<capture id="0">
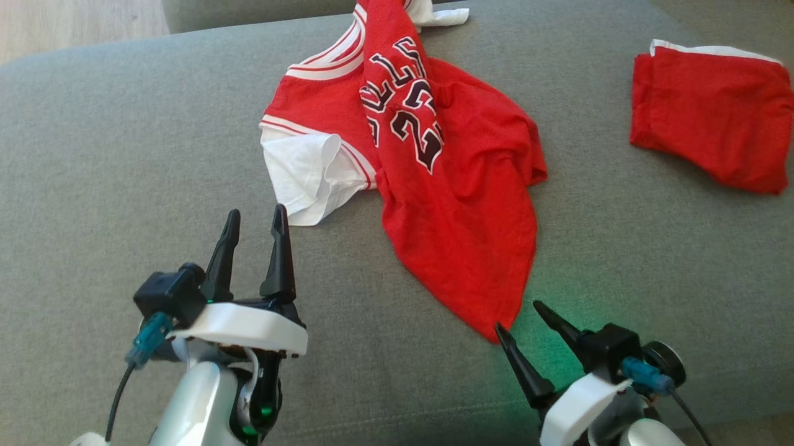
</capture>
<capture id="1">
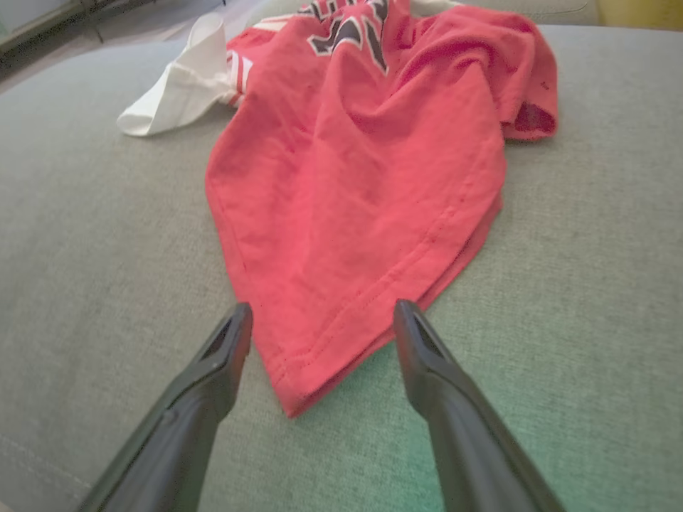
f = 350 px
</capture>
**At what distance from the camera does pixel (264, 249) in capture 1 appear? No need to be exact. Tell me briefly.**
Estimated at 172 mm.

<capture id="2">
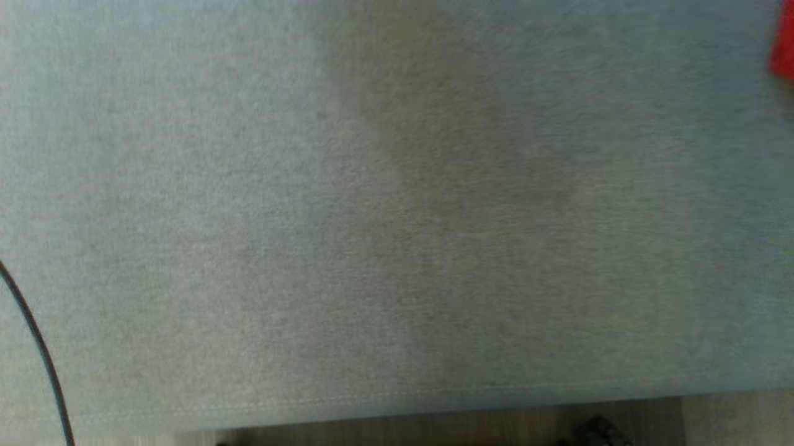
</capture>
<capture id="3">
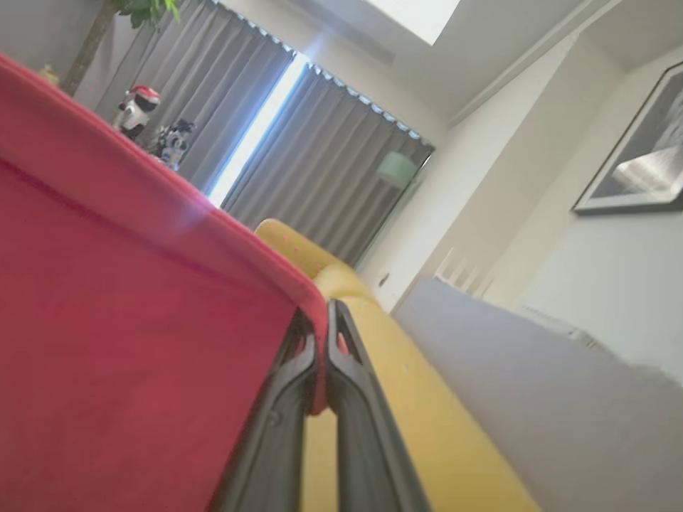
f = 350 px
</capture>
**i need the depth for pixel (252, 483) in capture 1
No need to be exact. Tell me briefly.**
Close to 123 mm.

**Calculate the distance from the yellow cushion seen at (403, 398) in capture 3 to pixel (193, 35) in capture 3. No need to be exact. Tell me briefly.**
Straight line: 4023 mm.

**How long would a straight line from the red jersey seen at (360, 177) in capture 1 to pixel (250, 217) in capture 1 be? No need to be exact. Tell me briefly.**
approx 61 mm

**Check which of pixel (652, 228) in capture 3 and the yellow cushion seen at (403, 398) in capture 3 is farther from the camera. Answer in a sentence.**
That's pixel (652, 228) in capture 3.

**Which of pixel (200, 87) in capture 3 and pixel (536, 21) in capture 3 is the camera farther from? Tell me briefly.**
Looks like pixel (200, 87) in capture 3.

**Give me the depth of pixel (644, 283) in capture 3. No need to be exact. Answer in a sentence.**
Its depth is about 916 mm.

